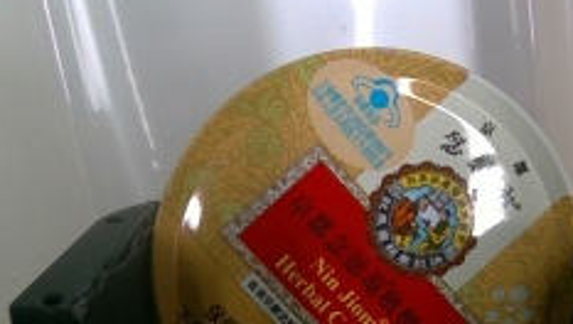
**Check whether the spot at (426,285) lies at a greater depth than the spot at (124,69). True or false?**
False

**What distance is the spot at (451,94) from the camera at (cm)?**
Approx. 7.8cm

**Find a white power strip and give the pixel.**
No white power strip in view

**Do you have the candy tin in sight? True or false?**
True

